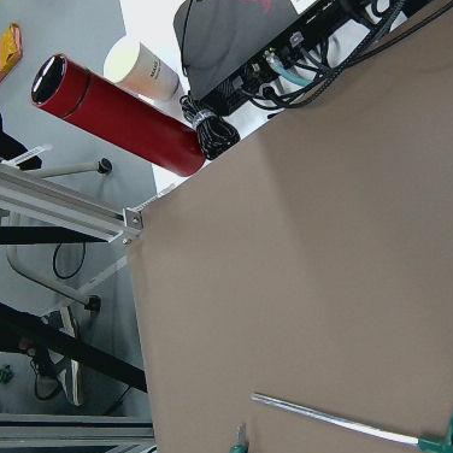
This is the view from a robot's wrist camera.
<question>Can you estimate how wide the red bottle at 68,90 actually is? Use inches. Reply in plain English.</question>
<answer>The red bottle at 68,90 has a width of 2.4in.</answer>
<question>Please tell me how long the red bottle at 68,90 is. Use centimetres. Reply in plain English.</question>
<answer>Lengthwise, the red bottle at 68,90 comes in at around 22.8cm.</answer>
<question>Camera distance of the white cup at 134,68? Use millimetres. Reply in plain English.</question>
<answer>The camera sees the white cup at 134,68 at a depth of 776mm.</answer>
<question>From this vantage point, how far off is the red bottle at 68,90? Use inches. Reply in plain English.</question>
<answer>The depth of the red bottle at 68,90 is 23.4in.</answer>
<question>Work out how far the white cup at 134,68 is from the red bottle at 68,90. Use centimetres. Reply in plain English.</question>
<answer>The distance separating the white cup at 134,68 and the red bottle at 68,90 is roughly 19.4cm.</answer>
